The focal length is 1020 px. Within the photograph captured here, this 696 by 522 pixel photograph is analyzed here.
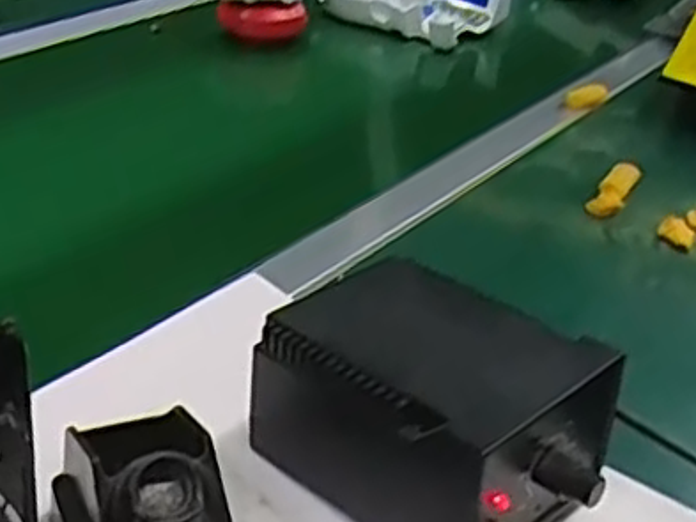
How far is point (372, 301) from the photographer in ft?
1.639

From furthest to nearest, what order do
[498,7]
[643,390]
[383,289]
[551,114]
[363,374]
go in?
[498,7]
[551,114]
[643,390]
[383,289]
[363,374]

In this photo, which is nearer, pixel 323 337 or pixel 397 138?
pixel 323 337

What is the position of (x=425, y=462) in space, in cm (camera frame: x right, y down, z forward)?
(3.5, 9.0, 45.2)

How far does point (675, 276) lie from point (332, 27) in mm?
537

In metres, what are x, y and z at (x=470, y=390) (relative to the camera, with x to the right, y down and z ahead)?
(0.053, 0.056, 0.442)

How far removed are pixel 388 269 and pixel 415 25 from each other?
1.899 ft

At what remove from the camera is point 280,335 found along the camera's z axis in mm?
485

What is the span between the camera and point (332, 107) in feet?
3.777

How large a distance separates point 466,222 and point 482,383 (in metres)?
0.356

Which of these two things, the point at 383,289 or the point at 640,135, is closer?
the point at 383,289

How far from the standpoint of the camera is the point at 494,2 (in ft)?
3.611

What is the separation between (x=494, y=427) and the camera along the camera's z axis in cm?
41.9

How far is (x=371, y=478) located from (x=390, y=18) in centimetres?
68.0

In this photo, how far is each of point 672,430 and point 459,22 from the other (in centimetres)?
58.5

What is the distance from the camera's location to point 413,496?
1.505ft

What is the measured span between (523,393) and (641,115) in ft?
1.873

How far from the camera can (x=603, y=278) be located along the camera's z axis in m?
0.720

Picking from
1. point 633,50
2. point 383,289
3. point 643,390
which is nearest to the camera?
point 383,289

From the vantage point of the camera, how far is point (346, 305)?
493mm

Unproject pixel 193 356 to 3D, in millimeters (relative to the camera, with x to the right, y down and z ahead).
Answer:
(-82, 51, 536)

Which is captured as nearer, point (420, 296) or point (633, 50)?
point (420, 296)

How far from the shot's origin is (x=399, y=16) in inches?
41.33
